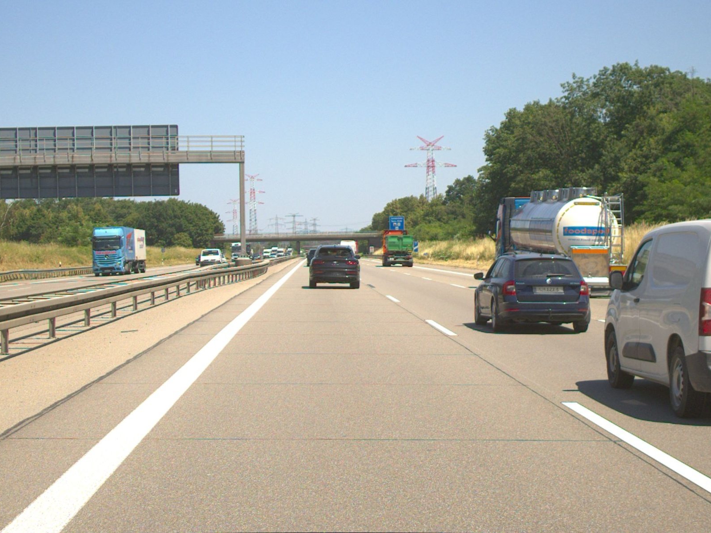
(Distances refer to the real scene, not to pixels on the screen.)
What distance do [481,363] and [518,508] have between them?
11.7 m

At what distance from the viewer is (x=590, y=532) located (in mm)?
8399

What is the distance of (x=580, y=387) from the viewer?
1718cm

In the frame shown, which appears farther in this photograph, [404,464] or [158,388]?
[158,388]

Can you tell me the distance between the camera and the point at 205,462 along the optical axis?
1093 centimetres

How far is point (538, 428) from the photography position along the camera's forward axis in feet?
43.2

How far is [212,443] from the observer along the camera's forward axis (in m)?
11.9

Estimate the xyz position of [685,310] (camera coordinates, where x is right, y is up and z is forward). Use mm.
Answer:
(2983, -397, 13850)

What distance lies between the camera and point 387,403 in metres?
15.1

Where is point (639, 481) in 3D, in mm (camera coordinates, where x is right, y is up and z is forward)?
(1908, -1434, 10271)

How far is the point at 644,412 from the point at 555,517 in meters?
6.07

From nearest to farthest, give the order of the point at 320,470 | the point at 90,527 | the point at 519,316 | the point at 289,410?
the point at 90,527
the point at 320,470
the point at 289,410
the point at 519,316

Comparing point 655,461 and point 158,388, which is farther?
point 158,388

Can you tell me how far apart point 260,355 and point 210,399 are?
6421mm

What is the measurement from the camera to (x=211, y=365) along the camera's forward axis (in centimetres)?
1981

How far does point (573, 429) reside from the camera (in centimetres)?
1318

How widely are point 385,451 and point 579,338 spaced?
1545 centimetres

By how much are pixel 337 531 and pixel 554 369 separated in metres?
11.6

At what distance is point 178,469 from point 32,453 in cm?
139

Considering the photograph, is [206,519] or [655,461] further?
[655,461]

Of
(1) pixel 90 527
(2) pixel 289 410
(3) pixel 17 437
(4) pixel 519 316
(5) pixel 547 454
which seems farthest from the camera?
(4) pixel 519 316

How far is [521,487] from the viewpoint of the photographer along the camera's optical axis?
9858 mm

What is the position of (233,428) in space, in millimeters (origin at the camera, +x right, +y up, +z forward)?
(-1042, -1373, 12950)
